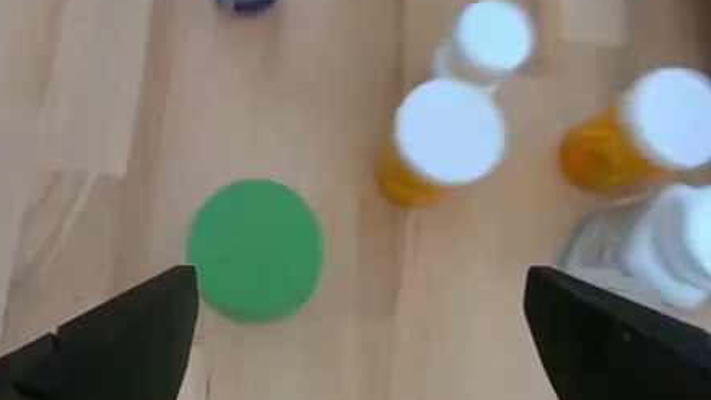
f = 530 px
Which way must the small white bottle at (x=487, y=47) move to reach the green cap at (x=254, y=233), left or right?
=> Left.
Which direction on screen, down or up, brings the small white bottle to the green cap at (x=254, y=233)?
=> Down.
In the robot's view, is the green cap at (x=254, y=233) narrower than 20 mm?
=> Nope.
